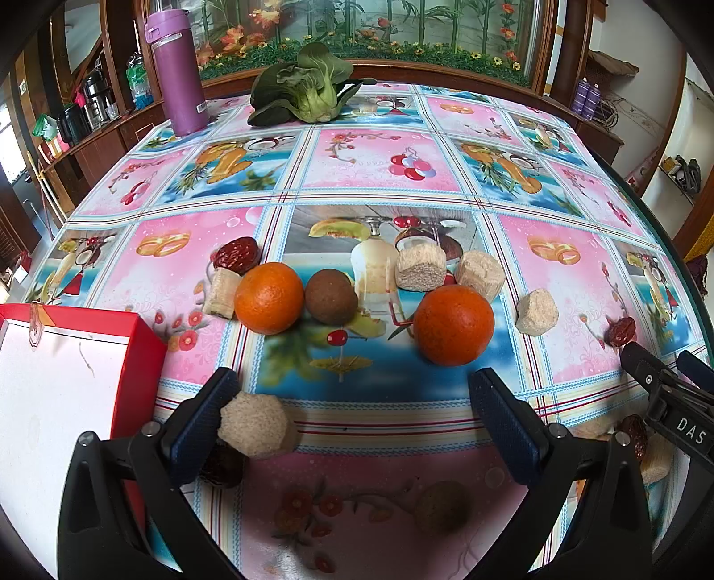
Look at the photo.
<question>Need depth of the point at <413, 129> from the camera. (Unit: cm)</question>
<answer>26.9 cm</answer>
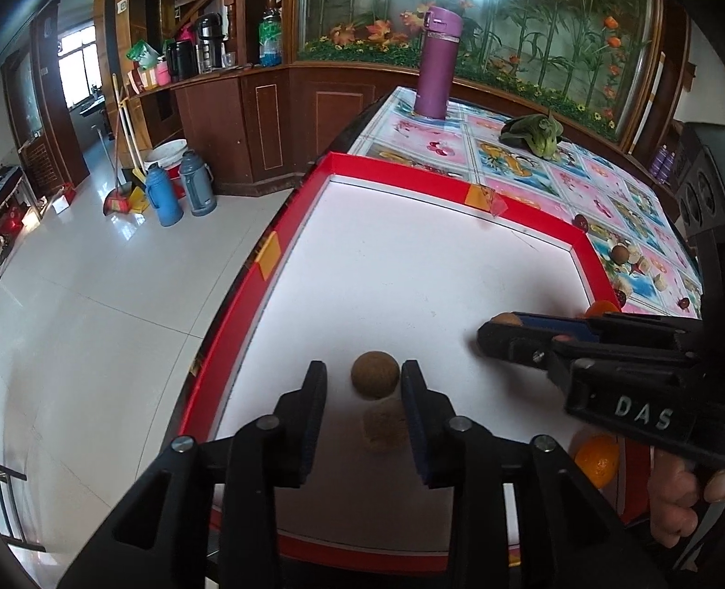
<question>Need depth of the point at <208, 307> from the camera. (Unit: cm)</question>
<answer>102.9 cm</answer>
